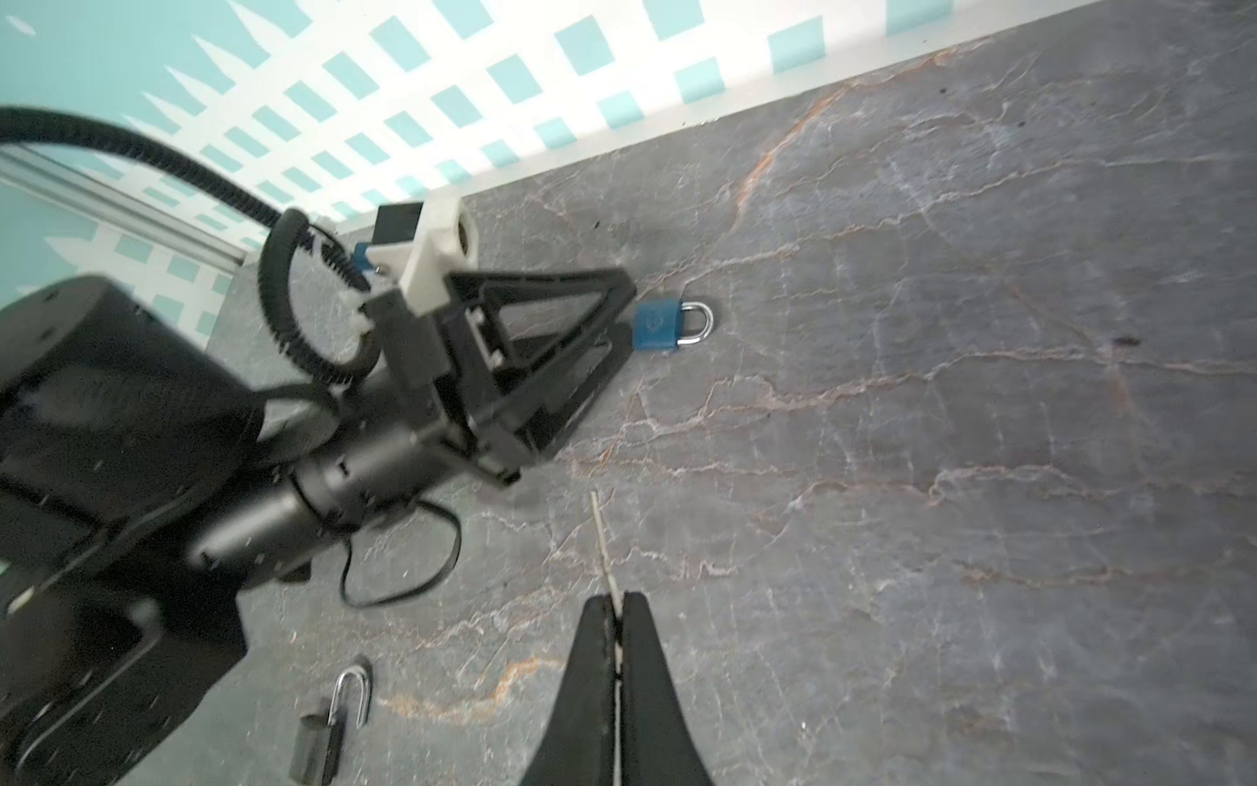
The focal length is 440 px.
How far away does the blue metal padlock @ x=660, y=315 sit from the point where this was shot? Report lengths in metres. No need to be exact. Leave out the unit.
0.23
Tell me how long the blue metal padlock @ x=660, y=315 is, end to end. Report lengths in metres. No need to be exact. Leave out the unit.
0.04
